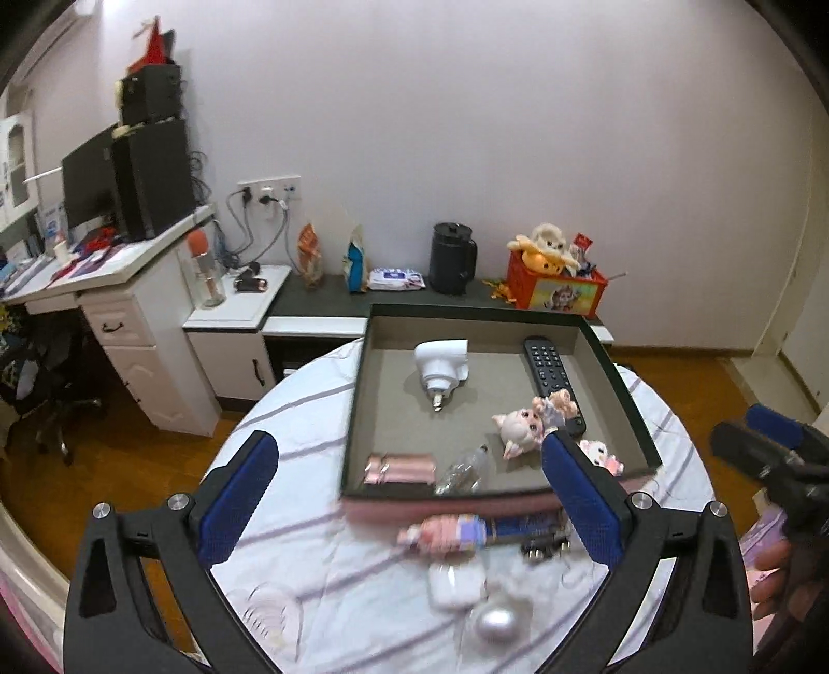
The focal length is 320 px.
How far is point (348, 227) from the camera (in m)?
1.096
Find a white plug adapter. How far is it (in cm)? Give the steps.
Pixel: (441, 366)
Endpoints: (440, 340), (443, 405)
Span in the image = sqrt((443 - 440)**2 + (405 - 340)**2) = 65 px
Physical span ~ 7.0 cm
Depth = focal length * physical span / span in the image = 320 * 7.0 / 65 = 34.5 cm
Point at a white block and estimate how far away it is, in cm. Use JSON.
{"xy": [456, 584], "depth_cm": 18.0}
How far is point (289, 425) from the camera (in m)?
0.303
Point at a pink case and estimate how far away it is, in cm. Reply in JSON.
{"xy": [399, 467], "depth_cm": 22.8}
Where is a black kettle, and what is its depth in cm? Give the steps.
Pixel: (452, 260)
Endpoints: (449, 295), (457, 222)
Span in the image = sqrt((457 - 449)**2 + (295 - 222)**2) = 73 px
Physical span ~ 25.6 cm
Depth = focal length * physical span / span in the image = 320 * 25.6 / 73 = 112.2 cm
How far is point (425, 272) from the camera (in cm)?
120.9
